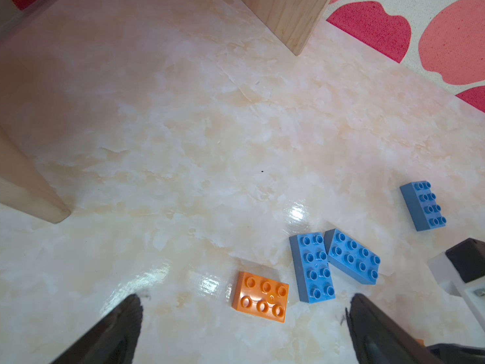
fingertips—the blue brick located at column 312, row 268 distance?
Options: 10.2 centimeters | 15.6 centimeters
15.6 centimeters
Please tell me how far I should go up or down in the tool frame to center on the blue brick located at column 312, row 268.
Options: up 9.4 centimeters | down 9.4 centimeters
down 9.4 centimeters
